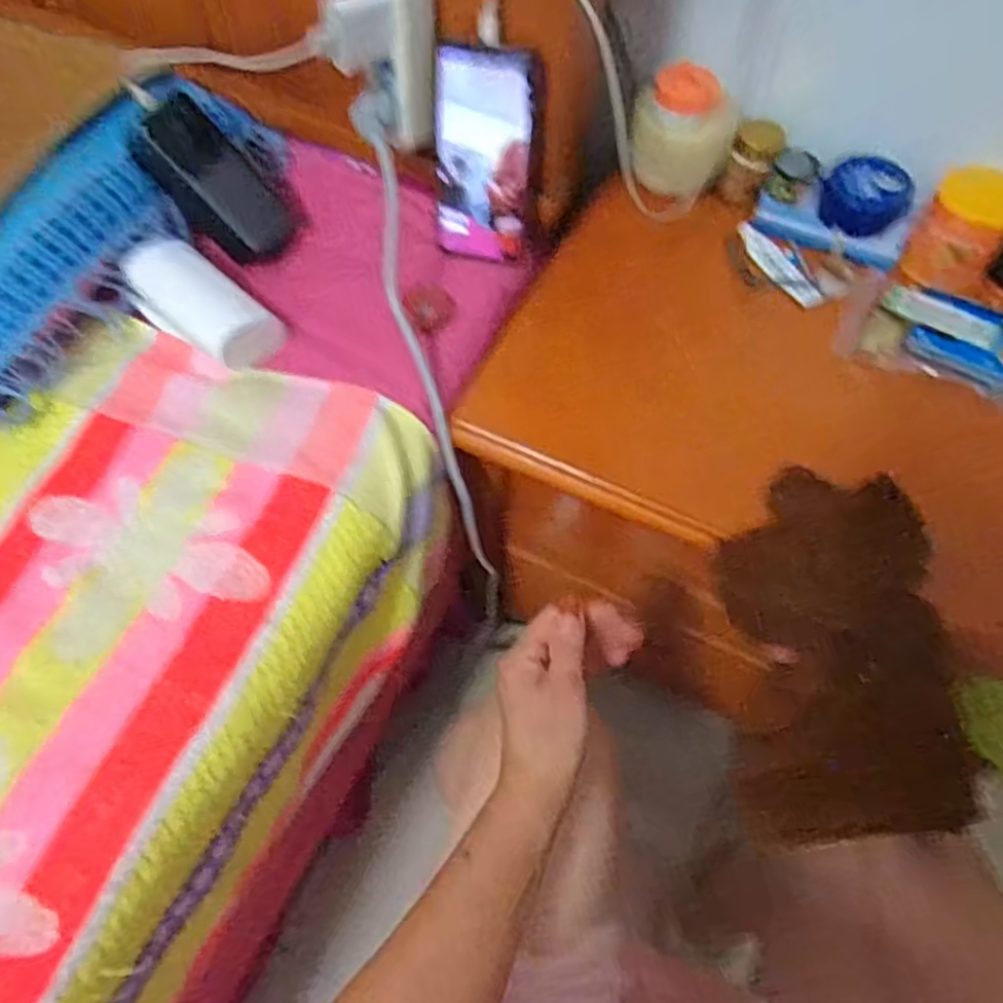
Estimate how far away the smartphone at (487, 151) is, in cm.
57.5
